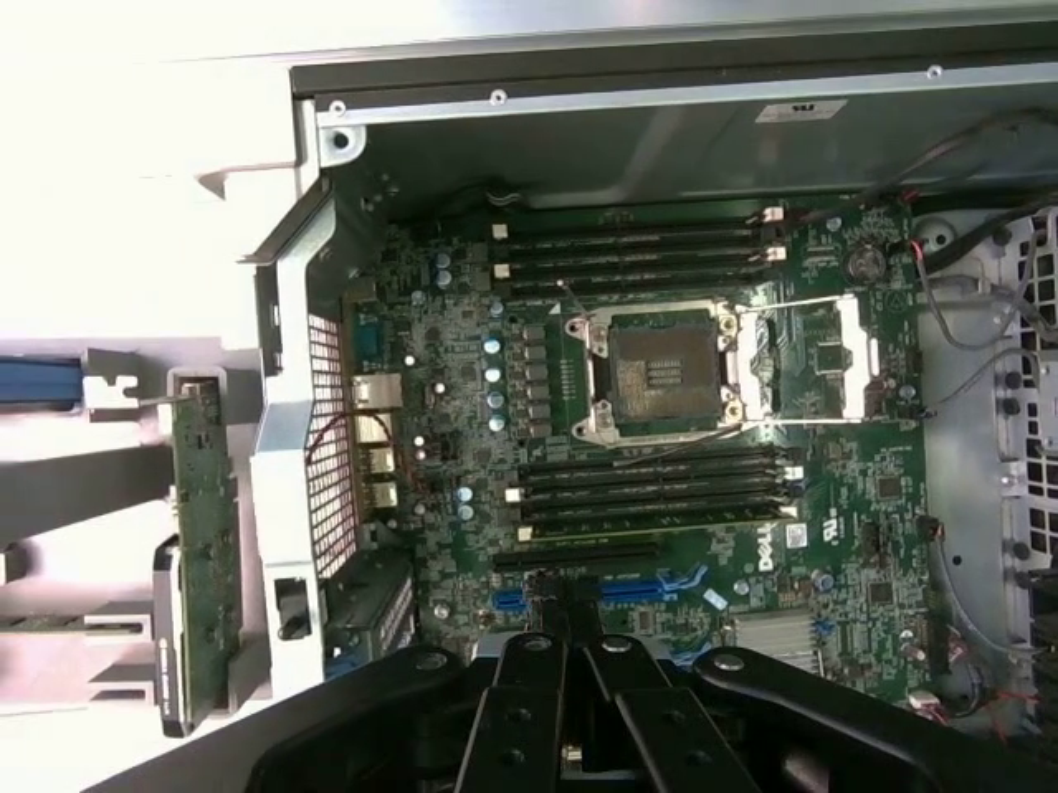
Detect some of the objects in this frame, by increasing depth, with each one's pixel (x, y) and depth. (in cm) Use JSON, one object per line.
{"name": "black cable", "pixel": [1027, 116], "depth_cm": 24.3}
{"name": "green circuit board", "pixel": [205, 488], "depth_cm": 31.1}
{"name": "blue plastic part", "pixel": [61, 384], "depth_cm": 31.2}
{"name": "black RAM slot", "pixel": [567, 258], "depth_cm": 34.4}
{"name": "black RAM slot", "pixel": [541, 504], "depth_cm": 34.5}
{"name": "black RAM slot", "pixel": [738, 228], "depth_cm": 34.6}
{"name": "black RAM slot", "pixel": [622, 268], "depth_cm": 34.7}
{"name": "black RAM slot", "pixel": [708, 281], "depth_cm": 34.9}
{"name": "black RAM slot", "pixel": [767, 498], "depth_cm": 34.9}
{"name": "black RAM slot", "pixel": [579, 555], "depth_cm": 35.1}
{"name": "black RAM slot", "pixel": [721, 453], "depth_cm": 35.1}
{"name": "black RAM slot", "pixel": [632, 476], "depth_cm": 35.1}
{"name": "blue PCIe slot", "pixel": [635, 590], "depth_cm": 35.1}
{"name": "black RAM slot", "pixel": [673, 466], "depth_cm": 35.2}
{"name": "green circuit board", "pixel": [832, 579], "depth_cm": 35.4}
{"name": "black cable", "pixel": [949, 255], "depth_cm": 36.5}

